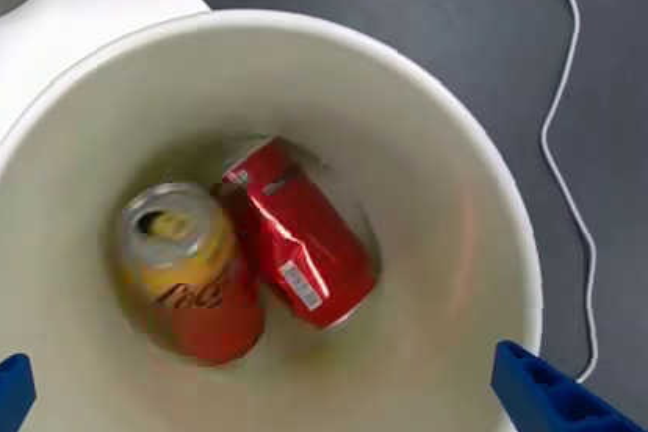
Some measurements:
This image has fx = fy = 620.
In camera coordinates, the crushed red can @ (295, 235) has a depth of 38.0 centimeters.
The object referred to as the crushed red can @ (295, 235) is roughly 11.8 centimeters long.
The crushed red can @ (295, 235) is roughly 6.1 centimeters across.
